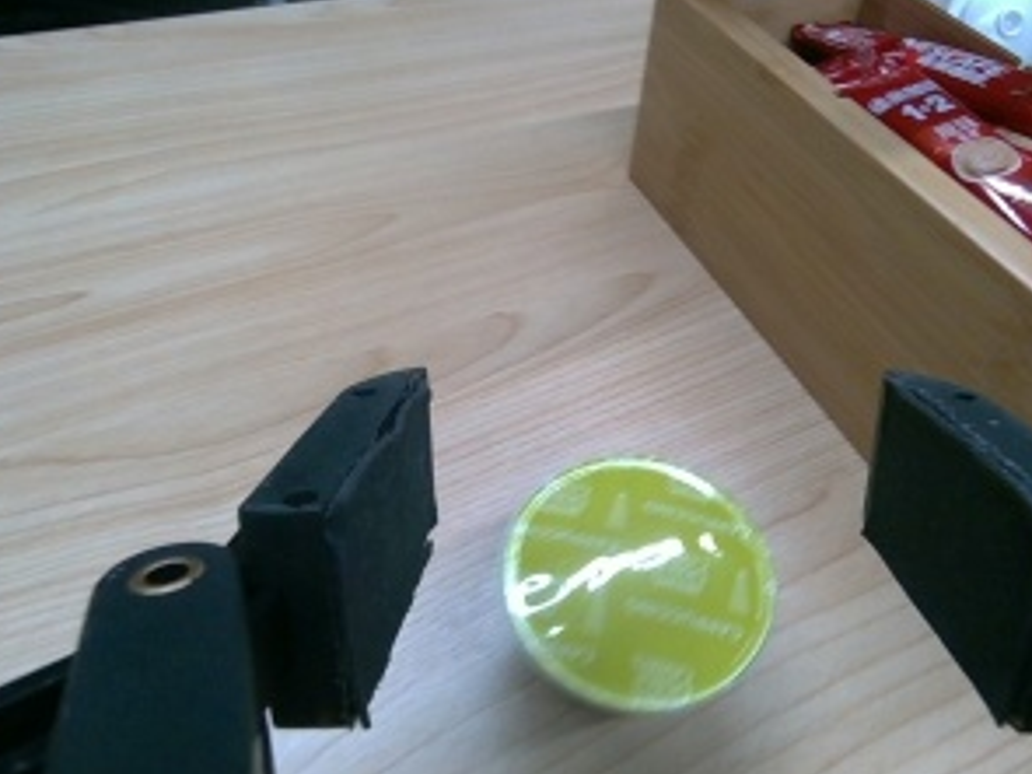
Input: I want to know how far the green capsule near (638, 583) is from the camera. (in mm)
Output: 143 millimetres
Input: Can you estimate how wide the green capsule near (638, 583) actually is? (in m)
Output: 0.051 metres
